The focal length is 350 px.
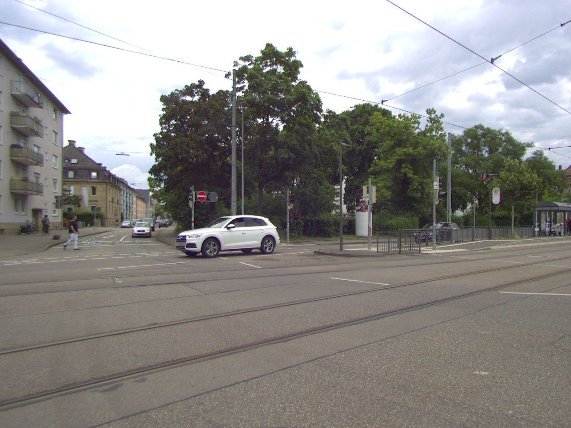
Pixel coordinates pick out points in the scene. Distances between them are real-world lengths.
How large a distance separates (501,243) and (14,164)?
135 feet

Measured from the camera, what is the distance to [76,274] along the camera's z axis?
29.2ft

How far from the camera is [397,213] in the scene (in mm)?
33115

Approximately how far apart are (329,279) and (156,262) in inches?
239

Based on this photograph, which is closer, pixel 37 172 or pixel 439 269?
pixel 439 269

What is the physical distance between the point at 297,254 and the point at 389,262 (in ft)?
11.6

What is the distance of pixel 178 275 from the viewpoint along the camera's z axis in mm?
8819

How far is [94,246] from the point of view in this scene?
19.2 metres

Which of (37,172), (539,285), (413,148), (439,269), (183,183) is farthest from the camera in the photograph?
(37,172)

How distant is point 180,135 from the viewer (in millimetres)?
24601

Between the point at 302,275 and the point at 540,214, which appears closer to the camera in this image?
the point at 302,275

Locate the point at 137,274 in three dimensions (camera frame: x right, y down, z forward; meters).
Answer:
(-3.81, 1.50, 8.96)

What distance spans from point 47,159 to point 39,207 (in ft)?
20.0

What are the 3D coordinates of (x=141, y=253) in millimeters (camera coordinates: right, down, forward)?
(-6164, 1616, 14895)

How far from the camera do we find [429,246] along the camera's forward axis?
17.7m

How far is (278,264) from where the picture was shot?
11178 millimetres

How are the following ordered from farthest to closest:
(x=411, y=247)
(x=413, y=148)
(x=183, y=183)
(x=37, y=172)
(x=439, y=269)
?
(x=37, y=172) → (x=413, y=148) → (x=183, y=183) → (x=411, y=247) → (x=439, y=269)

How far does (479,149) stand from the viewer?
1901 inches

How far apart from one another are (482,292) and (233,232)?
946cm

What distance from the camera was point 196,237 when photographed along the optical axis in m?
13.6

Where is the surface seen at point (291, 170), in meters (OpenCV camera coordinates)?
(0.46, -3.27, 27.41)

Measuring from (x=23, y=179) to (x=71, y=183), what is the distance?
48.2 meters

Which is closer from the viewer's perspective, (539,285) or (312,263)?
(539,285)
